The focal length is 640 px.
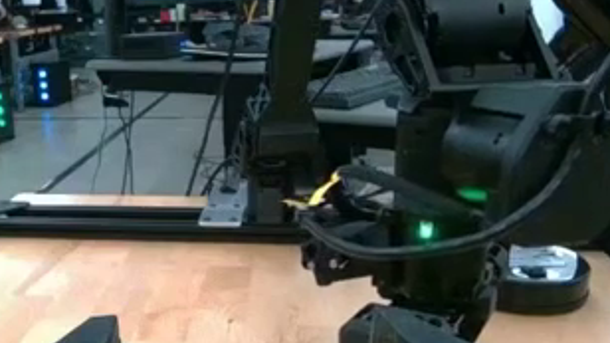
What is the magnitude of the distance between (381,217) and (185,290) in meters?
0.275

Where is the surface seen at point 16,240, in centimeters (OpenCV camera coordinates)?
(-34.7, 8.2, 72.5)

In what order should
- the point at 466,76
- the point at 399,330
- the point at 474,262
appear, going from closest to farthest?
the point at 399,330 < the point at 466,76 < the point at 474,262

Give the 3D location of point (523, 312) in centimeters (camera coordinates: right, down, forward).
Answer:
(18.7, 12.4, 59.7)

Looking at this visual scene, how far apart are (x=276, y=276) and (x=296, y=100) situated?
0.616 feet

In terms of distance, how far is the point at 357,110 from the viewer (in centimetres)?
121.3

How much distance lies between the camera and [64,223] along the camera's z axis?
75.3 centimetres

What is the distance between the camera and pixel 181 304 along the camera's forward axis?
582 millimetres

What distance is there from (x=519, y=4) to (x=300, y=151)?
0.378 m

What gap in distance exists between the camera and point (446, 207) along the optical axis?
1.187 feet

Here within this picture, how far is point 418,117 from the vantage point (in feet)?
1.225

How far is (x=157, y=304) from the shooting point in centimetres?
58.0

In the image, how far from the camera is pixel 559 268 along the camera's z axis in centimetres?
63.3

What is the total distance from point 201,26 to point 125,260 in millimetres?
944

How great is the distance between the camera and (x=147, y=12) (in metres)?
1.383

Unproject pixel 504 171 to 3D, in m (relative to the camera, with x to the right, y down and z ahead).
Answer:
(0.087, 0.001, 0.311)

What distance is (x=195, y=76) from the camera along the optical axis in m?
1.297

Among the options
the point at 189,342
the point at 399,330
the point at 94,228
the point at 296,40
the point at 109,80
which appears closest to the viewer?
the point at 399,330

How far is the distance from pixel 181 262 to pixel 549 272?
353 millimetres

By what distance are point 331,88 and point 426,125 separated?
36.63 inches

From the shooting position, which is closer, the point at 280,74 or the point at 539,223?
the point at 539,223

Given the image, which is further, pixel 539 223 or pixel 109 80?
pixel 109 80

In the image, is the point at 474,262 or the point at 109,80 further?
the point at 109,80
